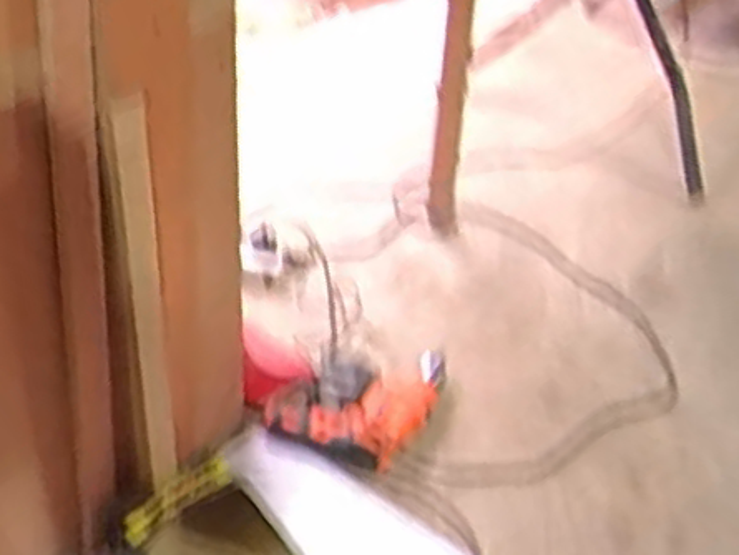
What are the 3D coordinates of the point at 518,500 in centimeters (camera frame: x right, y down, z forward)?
(20.0, 30.0, 132.1)

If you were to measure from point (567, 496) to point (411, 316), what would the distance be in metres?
0.418

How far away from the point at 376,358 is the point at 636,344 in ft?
1.327

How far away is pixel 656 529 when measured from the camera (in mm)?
1293

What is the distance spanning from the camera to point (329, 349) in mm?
1526

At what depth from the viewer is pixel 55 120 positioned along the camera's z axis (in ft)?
2.937

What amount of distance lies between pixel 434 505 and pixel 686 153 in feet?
3.021

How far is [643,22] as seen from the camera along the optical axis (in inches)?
82.22

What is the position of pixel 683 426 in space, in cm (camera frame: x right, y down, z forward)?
(44.5, 21.1, 140.8)

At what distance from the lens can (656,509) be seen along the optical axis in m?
1.317

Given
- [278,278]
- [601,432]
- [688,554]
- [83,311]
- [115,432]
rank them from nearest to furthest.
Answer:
[83,311]
[115,432]
[688,554]
[601,432]
[278,278]

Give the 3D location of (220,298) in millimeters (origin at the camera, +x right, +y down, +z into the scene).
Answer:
(-190, 26, 1232)

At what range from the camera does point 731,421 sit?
140.0 centimetres

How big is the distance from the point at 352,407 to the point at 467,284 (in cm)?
43.3

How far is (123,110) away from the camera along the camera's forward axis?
0.933 meters

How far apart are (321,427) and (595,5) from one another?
1.444m

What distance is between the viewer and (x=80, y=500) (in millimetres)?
1152

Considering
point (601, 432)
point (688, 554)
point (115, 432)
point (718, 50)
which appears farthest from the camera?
point (718, 50)

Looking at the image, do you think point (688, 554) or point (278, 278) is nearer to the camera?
point (688, 554)

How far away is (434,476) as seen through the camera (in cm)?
134.4

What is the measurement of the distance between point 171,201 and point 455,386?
23.28 inches

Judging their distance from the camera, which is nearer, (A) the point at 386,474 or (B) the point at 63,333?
(B) the point at 63,333
